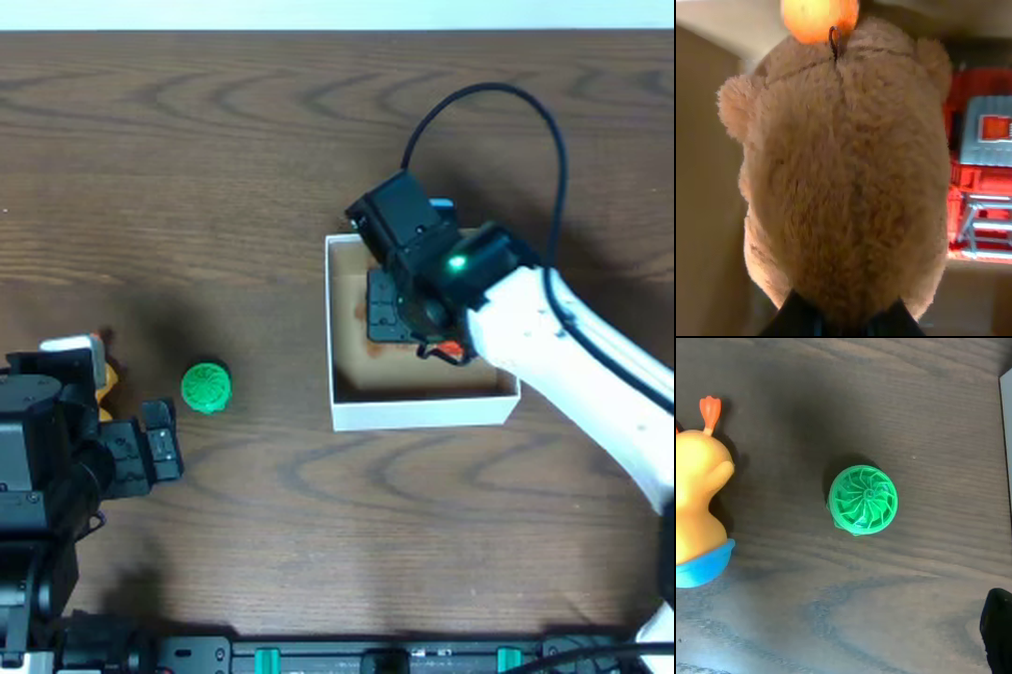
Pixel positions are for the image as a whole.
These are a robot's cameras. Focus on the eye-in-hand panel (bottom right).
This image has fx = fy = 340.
Q: What's the sideways correction so the jaws line up with the green ball at [862, 497]? I need it in cm. A rough figure will do. Digits only. Count right as positive.
A: 3
Q: What's the forward offset of the yellow duck at [689, 508] from the fingertips along the tool axis? I need it in cm. A rough figure will do. Digits only.
A: 12
Q: Is the yellow duck at [689, 508] to your left, gripper-wise? Reply YES or NO.
A: YES
Q: Forward gap along the approach axis between gripper tips and the green ball at [862, 497]? I need it in cm. A rough figure will do. Digits only.
A: 14
